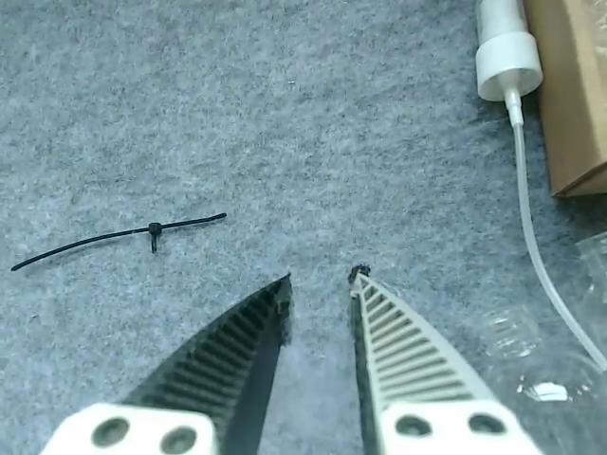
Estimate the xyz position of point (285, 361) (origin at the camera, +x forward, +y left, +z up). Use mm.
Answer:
(177, 7, -55)

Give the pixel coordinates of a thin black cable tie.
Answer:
(155,229)

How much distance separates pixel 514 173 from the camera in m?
0.17

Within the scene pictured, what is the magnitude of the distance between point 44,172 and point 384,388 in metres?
0.21

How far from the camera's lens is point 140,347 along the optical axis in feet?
0.63

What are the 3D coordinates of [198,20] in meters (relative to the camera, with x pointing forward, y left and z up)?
(0.215, 0.052, 0.103)

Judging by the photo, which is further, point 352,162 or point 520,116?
point 352,162

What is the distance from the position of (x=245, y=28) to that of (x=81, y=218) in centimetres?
12.2

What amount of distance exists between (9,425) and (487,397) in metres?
0.22

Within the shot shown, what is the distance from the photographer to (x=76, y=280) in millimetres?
204

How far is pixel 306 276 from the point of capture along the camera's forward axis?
0.594 ft

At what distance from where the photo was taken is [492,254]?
0.17 meters

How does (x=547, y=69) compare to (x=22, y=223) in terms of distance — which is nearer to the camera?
(x=547, y=69)

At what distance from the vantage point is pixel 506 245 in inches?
6.60

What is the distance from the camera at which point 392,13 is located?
0.636ft

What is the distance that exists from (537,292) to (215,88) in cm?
16.5

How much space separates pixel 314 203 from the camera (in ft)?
0.61

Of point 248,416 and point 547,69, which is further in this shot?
point 547,69
